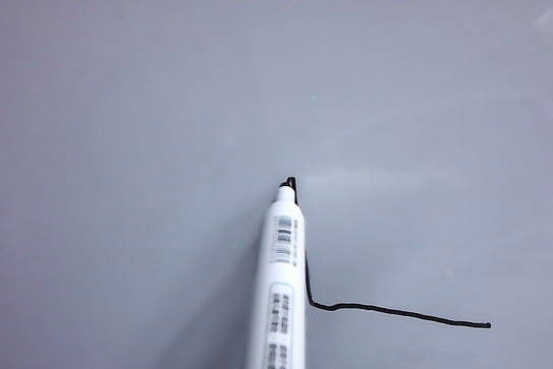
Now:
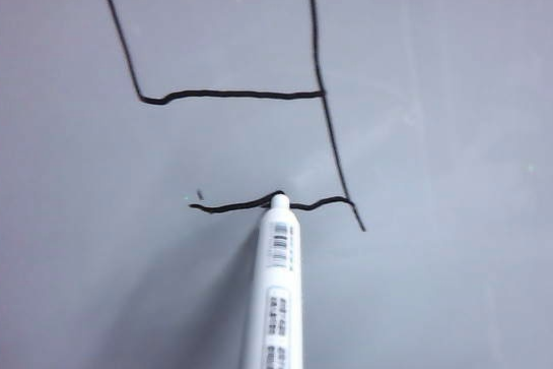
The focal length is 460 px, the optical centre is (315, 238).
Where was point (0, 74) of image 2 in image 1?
[201, 275]
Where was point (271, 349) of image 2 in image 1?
moved
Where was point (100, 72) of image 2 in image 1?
hidden
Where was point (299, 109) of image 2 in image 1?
[464, 335]
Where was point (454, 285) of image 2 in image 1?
out of view
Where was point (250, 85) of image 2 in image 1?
[421, 311]
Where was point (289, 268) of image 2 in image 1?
moved
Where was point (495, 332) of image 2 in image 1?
out of view
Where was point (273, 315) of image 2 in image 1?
moved
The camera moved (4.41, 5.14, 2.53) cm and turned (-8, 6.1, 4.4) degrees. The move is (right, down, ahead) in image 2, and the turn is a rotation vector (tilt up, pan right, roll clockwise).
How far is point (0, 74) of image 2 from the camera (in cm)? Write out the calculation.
Same point in image 1: (201, 275)
Lens distortion: small
With the camera's turn undone = (201, 275) rotated by (8, -6.1, -4.4) degrees = (149, 222)
Shift in x = 149 - 0 = 149 px
Pixels from centre = 149 - 315 = -166 px
Depth = (focal length × move right - pixels from centre × move ahead) / shift = (460 × 4.41 - (-166) × 2.53) / 149 = (2028.6 - (-419.98)) / 149 = 2448.58 / 149 = 16.4 cm
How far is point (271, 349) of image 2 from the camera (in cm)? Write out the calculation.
Same point in image 1: it moved, so can't triangulate
Depth by eye ≈ 10.3 cm
